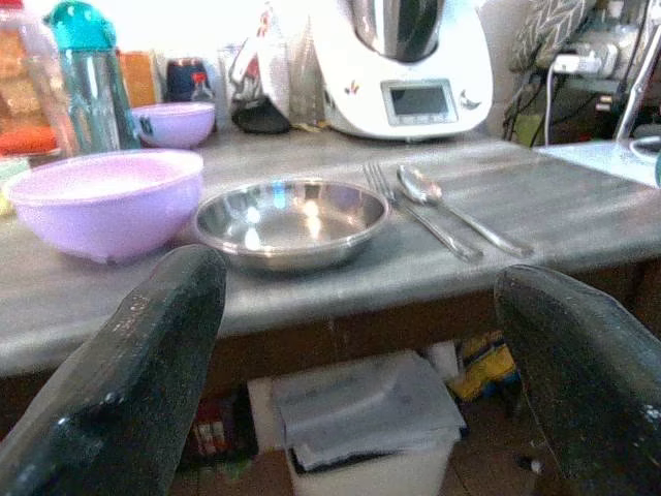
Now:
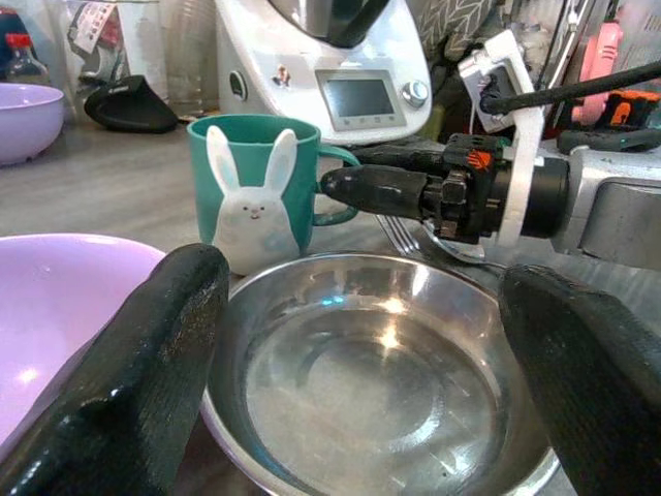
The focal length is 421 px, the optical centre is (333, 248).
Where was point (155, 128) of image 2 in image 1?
[272, 130]
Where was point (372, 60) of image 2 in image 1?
[434, 71]
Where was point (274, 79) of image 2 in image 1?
[345, 89]
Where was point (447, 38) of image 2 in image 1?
[538, 48]
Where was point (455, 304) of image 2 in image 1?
[362, 206]
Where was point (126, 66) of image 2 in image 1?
[261, 90]
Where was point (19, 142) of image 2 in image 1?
[185, 135]
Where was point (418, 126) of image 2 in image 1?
[474, 124]
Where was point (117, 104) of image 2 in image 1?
[250, 115]
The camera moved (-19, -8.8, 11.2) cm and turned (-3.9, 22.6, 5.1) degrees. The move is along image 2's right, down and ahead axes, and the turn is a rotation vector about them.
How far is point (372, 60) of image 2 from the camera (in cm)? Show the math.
In image 1: (434, 71)
Lens distortion: small
Corrected for the turn = (434, 71) rotated by (3.9, -22.6, -5.1) degrees = (248, 37)
Disparity in x = 248 - 372 = -124 px
Pixels from centre = 248 - 333 = -85 px
Depth = (focal length * move right - pixels from centre * move ahead) / disparity = (421 * (-19) - (-85) * 11.2) / (-124) = (-7999 - (-952)) / (-124) = -7047 / (-124) = 56.8 cm
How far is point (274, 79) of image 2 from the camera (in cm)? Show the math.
In image 1: (345, 89)
Lens distortion: small
Corrected for the turn = (345, 89) rotated by (3.9, -22.6, -5.1) degrees = (152, 48)
Disparity in x = 152 - 274 = -122 px
Pixels from centre = 152 - 333 = -181 px
Depth = (focal length * move right - pixels from centre * move ahead) / disparity = (421 * (-19) - (-181) * 11.2) / (-122) = (-7999 - (-2027.2)) / (-122) = -5971.8 / (-122) = 48.9 cm
